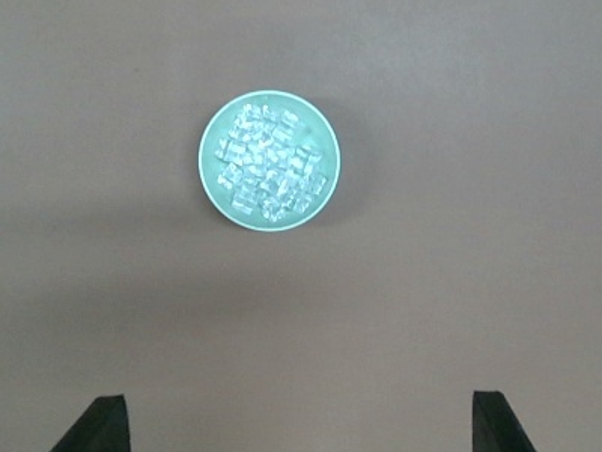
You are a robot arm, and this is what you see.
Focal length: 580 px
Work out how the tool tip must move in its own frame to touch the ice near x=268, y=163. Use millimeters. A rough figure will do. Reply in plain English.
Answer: Approximately 55 mm left, 38 mm up and 427 mm forward.
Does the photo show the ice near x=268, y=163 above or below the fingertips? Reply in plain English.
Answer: In the photo, the ice near x=268, y=163 is above the fingertips.
